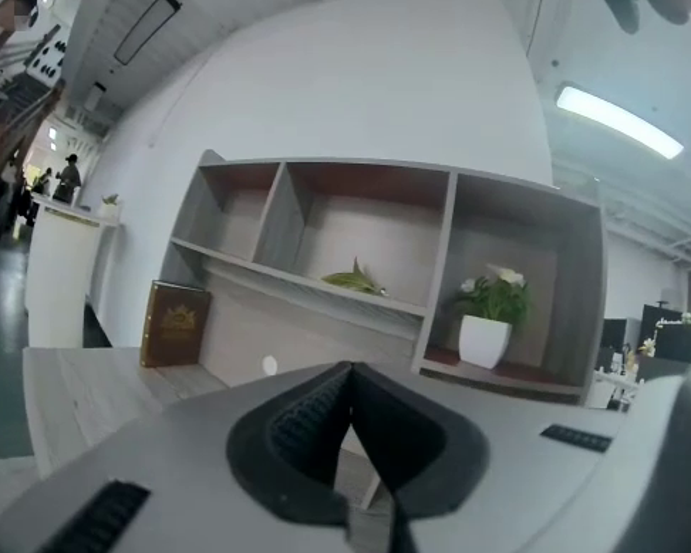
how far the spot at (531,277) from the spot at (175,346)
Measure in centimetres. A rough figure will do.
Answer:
Around 84 centimetres
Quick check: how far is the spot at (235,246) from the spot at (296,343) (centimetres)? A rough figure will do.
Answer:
Around 31 centimetres
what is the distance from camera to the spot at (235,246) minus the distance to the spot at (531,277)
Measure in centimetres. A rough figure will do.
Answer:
Around 21 centimetres
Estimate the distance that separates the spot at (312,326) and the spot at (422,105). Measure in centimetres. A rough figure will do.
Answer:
Around 62 centimetres
